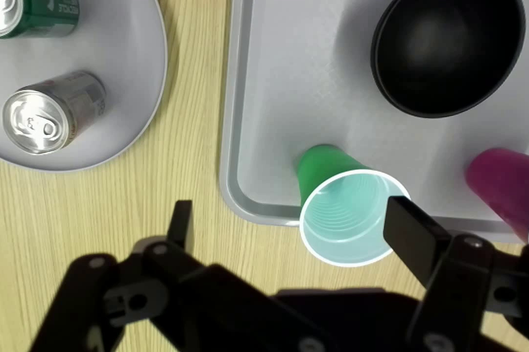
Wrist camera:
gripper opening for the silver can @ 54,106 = 5.7 cm
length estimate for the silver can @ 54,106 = 10.2 cm
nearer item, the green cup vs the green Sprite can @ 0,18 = the green Sprite can
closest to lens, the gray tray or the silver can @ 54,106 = the silver can
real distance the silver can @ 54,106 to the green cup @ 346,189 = 29.8 cm
